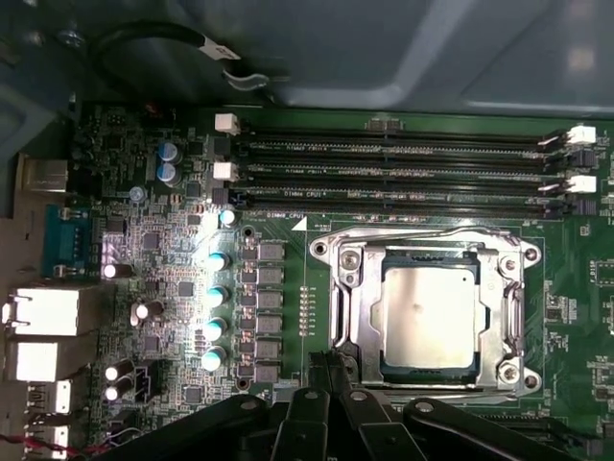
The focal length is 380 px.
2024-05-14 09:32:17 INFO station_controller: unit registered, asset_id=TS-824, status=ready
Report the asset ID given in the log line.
The asset ID is TS-824.
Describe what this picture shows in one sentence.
A robot gripper reaches over a green computer motherboard with a processor held in a metal socket frame, a row of long memory slots, and several ports along the left side.
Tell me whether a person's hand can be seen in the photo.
No, there is no person's hand in view.
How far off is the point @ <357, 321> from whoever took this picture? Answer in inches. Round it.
6 inches
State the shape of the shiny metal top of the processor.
It is roughly rectangular with rounded corners.
